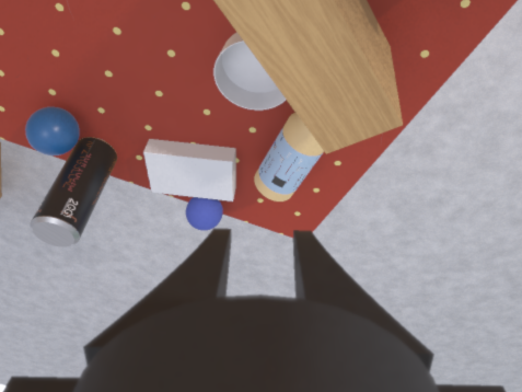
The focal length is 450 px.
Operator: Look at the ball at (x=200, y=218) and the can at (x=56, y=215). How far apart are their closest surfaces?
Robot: roughly 106 mm
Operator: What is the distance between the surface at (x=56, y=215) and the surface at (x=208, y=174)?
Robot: roughly 175 mm
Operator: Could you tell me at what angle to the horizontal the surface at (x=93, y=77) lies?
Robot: roughly 0 degrees
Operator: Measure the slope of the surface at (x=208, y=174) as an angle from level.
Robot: roughly 0 degrees
